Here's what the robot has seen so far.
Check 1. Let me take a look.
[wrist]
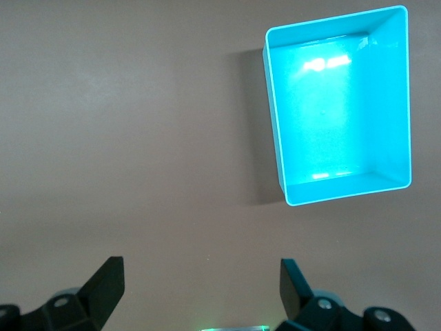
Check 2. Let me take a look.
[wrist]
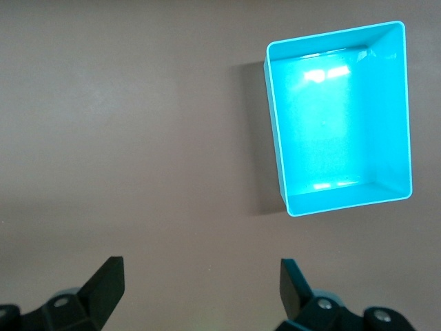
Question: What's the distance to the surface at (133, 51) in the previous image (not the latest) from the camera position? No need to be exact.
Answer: about 56 cm

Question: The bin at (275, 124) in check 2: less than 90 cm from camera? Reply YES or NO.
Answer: YES

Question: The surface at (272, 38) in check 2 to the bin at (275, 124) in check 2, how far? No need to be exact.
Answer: about 19 cm

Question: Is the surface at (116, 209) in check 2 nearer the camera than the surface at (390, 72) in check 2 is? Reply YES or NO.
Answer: NO

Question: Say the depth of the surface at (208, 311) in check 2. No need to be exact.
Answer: about 66 cm

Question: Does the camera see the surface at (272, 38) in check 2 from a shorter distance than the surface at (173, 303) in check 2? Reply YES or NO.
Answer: YES

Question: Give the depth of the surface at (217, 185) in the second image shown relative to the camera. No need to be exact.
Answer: about 61 cm

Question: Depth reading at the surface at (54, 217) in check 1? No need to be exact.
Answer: about 62 cm

